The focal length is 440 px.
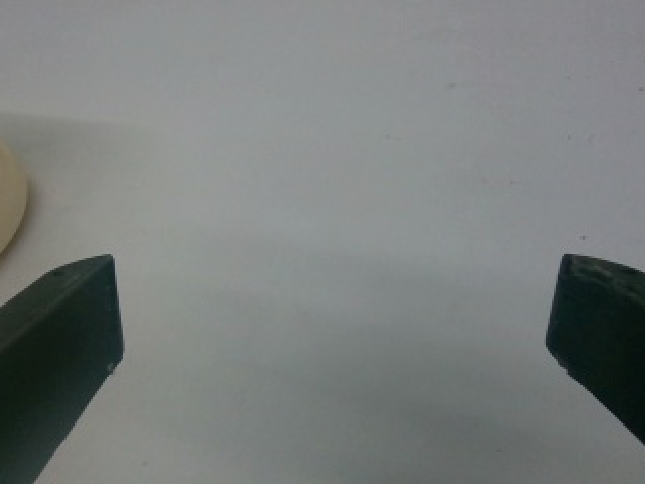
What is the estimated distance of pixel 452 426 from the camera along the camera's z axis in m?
0.15

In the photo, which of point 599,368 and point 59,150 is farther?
point 59,150

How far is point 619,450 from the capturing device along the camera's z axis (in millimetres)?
144

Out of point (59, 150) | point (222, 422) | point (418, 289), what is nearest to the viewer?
point (222, 422)

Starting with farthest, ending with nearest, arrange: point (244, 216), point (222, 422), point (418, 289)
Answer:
1. point (244, 216)
2. point (418, 289)
3. point (222, 422)

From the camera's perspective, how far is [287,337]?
0.17m

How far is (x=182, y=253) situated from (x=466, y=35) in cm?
20.7

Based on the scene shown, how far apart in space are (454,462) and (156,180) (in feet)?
0.59

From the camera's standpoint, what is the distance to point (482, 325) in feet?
0.55

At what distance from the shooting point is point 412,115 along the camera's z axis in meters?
0.23

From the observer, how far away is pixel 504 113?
0.743 feet

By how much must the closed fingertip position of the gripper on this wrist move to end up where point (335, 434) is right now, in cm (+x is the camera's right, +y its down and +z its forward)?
(0.4, 6.0, 3.8)

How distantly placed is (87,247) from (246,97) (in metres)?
0.12

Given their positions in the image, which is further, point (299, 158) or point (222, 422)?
point (299, 158)

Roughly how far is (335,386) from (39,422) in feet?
0.36

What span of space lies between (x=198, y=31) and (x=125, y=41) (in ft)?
0.17

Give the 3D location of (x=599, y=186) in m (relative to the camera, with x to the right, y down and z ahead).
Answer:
(0.120, -0.024, 0.199)

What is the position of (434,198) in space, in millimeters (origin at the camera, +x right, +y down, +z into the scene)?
(50, -20, 201)

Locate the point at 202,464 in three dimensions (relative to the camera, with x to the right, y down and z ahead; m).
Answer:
(-0.041, 0.077, 0.147)

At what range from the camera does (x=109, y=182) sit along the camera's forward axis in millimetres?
221

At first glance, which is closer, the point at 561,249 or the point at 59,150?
the point at 561,249

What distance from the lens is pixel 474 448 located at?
0.15 meters

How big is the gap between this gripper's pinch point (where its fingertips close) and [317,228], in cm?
8.5

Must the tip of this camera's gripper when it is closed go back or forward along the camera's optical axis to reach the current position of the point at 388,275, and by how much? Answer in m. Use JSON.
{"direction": "forward", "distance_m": 0.069}

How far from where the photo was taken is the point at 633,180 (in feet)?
0.65

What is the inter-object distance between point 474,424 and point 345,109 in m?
0.16

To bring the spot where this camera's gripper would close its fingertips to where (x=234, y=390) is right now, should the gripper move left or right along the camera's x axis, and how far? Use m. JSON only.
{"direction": "left", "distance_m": 0.033}
